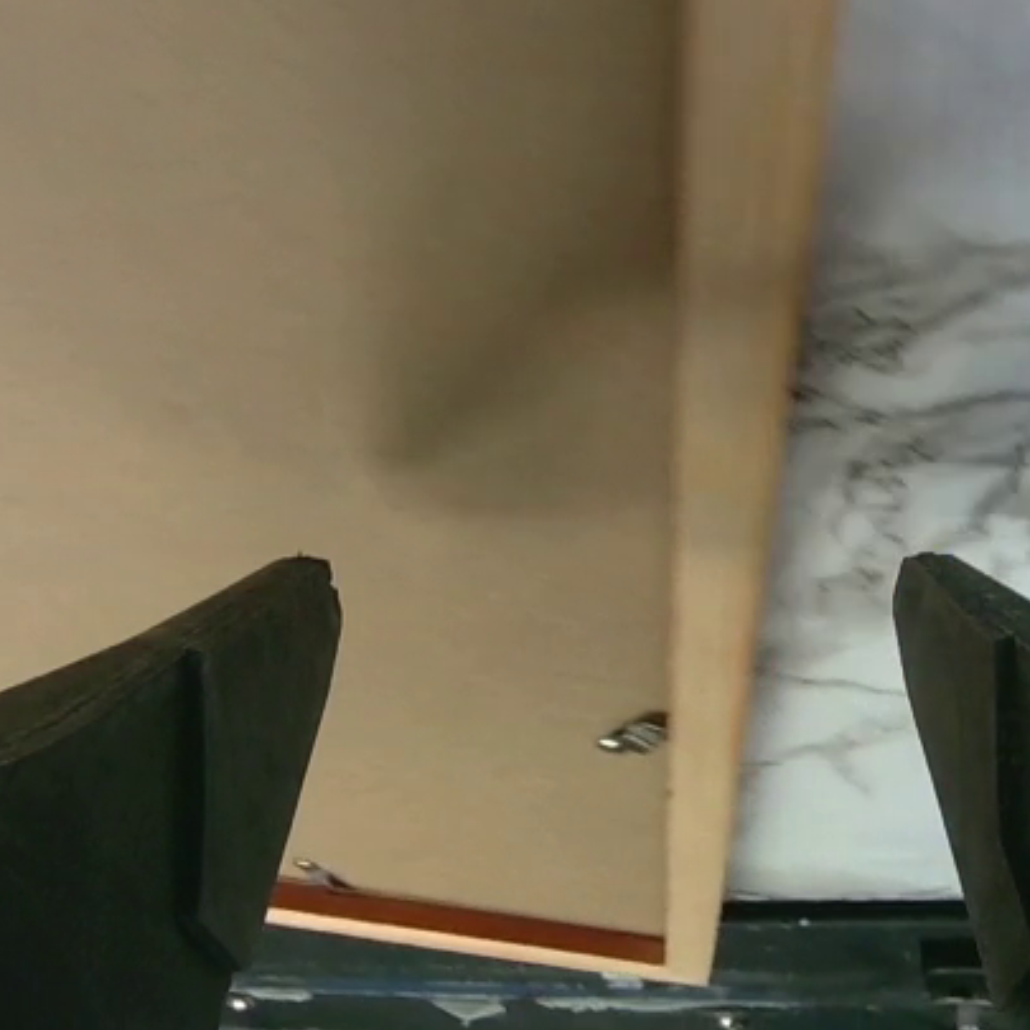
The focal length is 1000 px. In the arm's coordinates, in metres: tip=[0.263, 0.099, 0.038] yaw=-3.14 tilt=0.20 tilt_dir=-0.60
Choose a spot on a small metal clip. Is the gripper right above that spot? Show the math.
Small metal clip: pixel (644, 733)
Where the gripper would land: (639, 477)
Offset right in the picture ≈ 0.001 m
Offset up in the picture ≈ -0.078 m
Picture right, in the arm's axes = (cos(yaw), sin(yaw)) = (cos(-3.14), sin(-3.14)) = (-1.000, -0.002)
Picture up, in the arm's axes = (-sin(yaw), cos(yaw)) = (0.002, -1.000)
Move = offset right · picture right + offset up · picture up = 0.001 · (-1.000, -0.002) + (-0.078) · (0.002, -1.000) = (-0.001, 0.078) m
Goal = tip + move = (0.263, 0.099) + (-0.001, 0.078) = (0.262, 0.177) m
Length of the move = √((-0.001)² + 0.078²) = 0.078 m
Lined up (within 0.02 m)? 0.078 ≥ 0.02, so no
